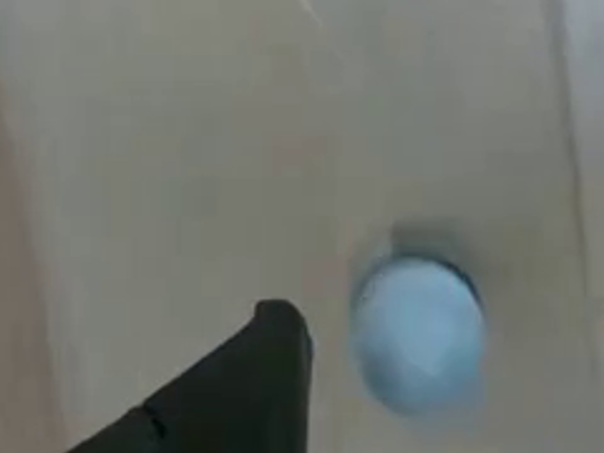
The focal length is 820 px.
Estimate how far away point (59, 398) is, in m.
0.146
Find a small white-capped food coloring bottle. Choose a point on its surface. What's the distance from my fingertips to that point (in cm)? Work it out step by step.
Where the fingertips would meet: at (463, 330), depth ≈ 10.9 cm
Small white-capped food coloring bottle: at (416, 333), depth ≈ 10.9 cm
Forward = object depth - fingertip depth = 10.9 - 10.9 = 0.0 cm
Right of the fingertips ≈ -0.6 cm
Down from the fingertips ≈ 0.1 cm
Total distance = √(forward² + right² + down²) = √(0.0² + (-0.6)² + 0.1²) = 0.6 cm
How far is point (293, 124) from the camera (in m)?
0.138
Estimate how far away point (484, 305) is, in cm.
14.2
